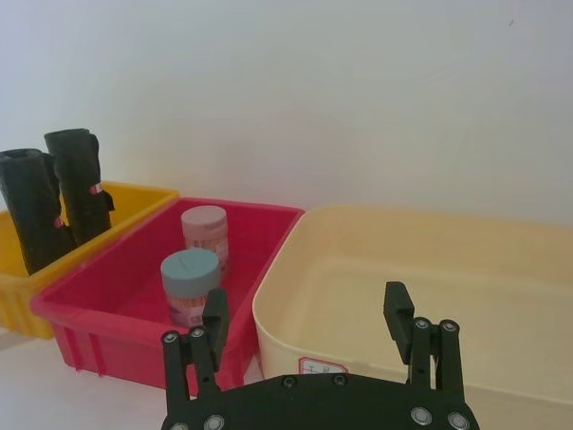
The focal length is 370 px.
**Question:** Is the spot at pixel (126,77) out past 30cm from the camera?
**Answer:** Yes

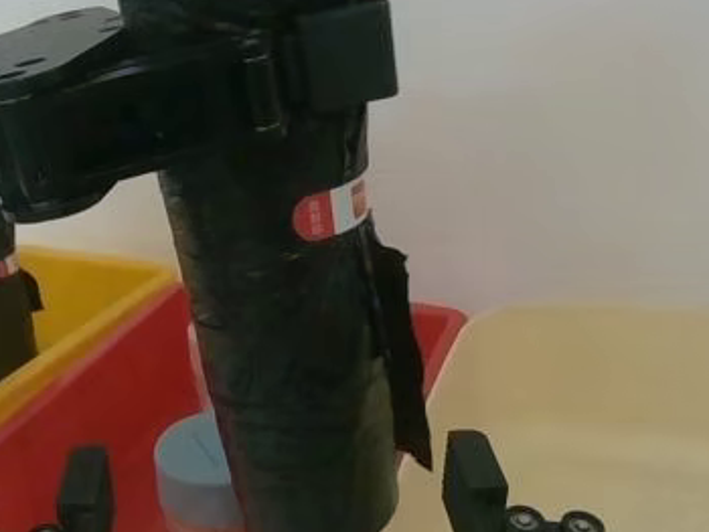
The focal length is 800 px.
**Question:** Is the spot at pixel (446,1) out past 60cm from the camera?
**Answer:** No

